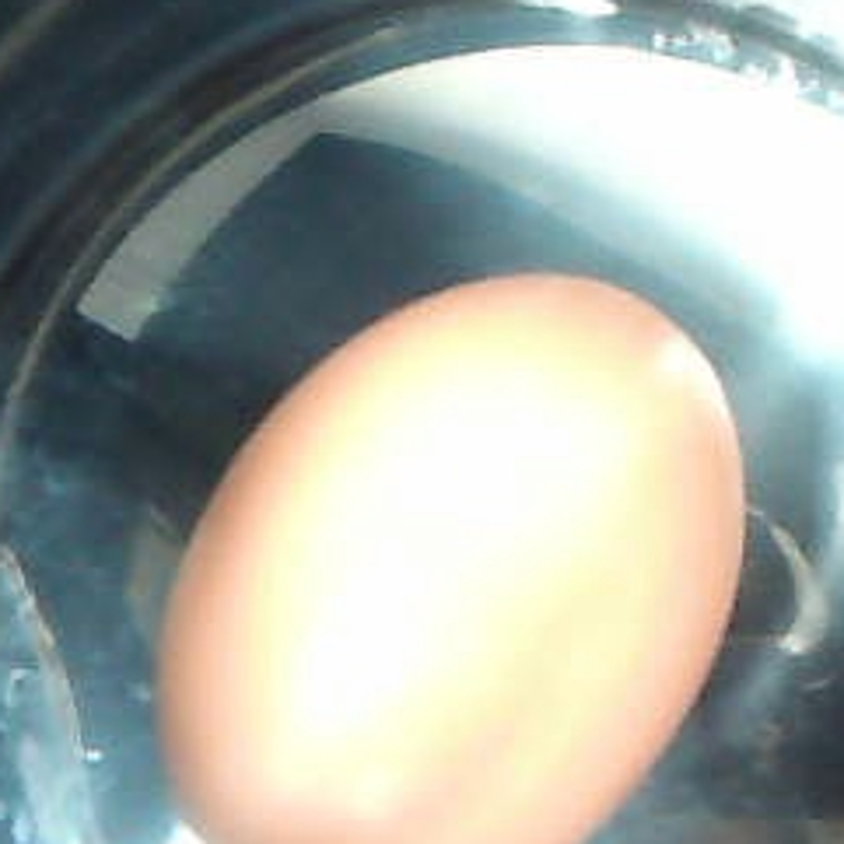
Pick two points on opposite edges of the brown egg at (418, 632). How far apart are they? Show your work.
Real size ≈ 5.5 cm
Edges: (211, 841), (698, 353)
Size in the image = √((698 − 211)² + (841 − 353)²) = 689 px
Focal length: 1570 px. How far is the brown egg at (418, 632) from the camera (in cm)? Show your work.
Depth = focal length × real size / size in the image = 1570 × 5.5 / 689 = 12.5 cm
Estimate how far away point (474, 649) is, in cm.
11.4
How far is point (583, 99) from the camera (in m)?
0.201
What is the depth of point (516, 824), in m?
0.116
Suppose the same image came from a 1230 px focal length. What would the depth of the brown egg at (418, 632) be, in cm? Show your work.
Depth = focal length × real size / size in the image = 1230 × 5.5 / 689 = 9.8 cm
